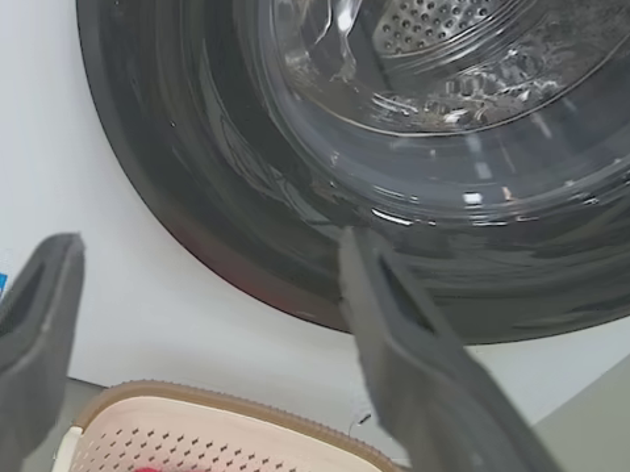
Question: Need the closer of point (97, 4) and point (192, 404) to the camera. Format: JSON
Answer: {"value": "point (97, 4)"}

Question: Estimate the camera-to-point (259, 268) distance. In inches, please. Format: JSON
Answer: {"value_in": 15.9}

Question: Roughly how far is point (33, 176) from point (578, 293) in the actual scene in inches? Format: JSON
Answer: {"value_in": 14.0}

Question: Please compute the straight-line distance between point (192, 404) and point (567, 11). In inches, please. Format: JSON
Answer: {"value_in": 13.4}

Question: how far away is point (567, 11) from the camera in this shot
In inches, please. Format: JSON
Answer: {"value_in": 15.8}

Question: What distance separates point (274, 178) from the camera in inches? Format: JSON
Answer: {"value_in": 15.4}

